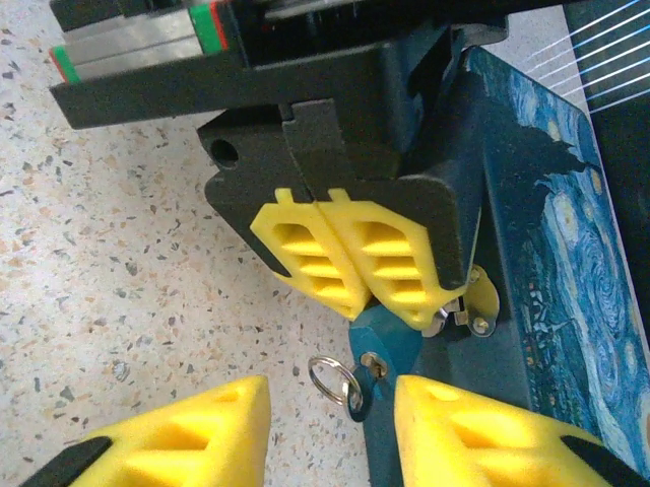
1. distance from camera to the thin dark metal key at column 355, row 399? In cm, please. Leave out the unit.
10.2
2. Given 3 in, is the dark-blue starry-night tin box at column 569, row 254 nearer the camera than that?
Nope.
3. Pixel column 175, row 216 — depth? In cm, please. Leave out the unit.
13.4
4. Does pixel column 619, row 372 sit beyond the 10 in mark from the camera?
Nope.
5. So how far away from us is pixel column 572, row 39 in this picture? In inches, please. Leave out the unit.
20.8
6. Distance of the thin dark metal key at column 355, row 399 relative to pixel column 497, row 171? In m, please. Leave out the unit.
0.084
